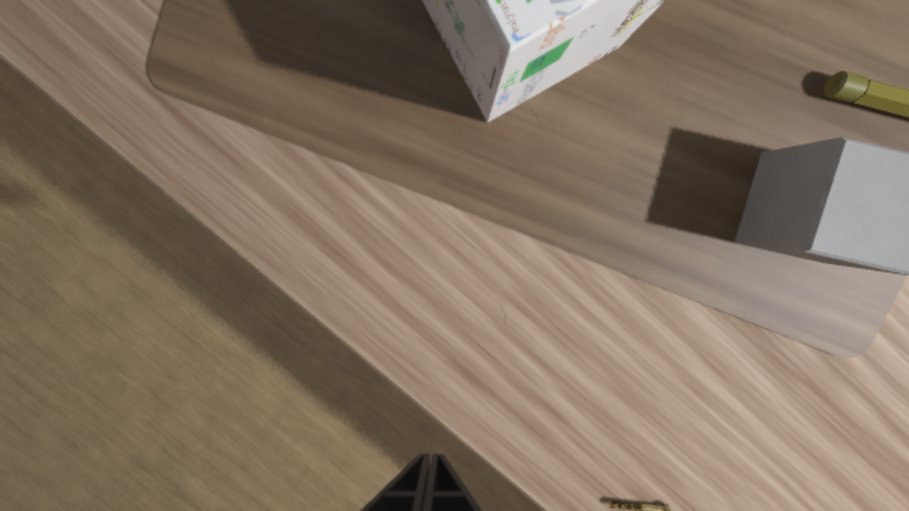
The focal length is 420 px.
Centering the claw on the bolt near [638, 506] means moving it 8.5 centimeters right and 4.7 centimeters down.
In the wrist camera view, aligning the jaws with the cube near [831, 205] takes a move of 12.4 centimeters right and 8.1 centimeters up.
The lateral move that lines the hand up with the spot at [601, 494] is 7.0 centimeters right.
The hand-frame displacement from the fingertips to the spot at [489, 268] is 2.0 centimeters right, 5.5 centimeters up and 5.4 centimeters forward.
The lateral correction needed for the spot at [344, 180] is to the left.
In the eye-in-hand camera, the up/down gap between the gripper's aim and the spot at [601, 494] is 4.4 centimeters down.
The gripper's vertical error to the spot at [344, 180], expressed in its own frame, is 9.1 centimeters up.
